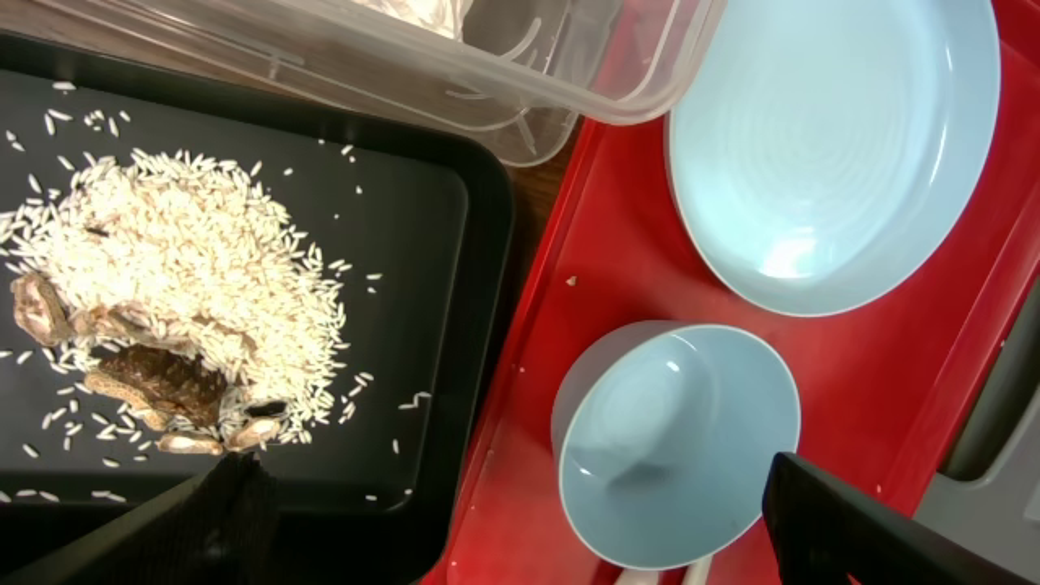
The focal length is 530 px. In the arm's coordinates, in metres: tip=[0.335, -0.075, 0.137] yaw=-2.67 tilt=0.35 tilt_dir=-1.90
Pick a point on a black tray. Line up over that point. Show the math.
Black tray: at (424, 244)
Going straight down, the gripper lands at: (433, 302)
Offset right in the image ≈ -0.004 m
Offset up in the image ≈ 0.026 m
Image right, in the arm's axes = (cos(yaw), sin(yaw)) = (cos(-2.67), sin(-2.67)) = (-0.891, -0.454)
Image up, in the arm's axes = (-sin(yaw), cos(yaw)) = (0.454, -0.891)
Move = offset right · image right + offset up · image up = -0.004 · (-0.891, -0.454) + 0.026 · (0.454, -0.891) = (0.015, -0.021) m
New position = tip + move = (0.335, -0.075) + (0.015, -0.021) = (0.350, -0.096) m
Distance to move = √(0.015² + (-0.021)²) = 0.026 m
Lined up before the move (within 0.02 m)? 0.026 ≥ 0.02, so no
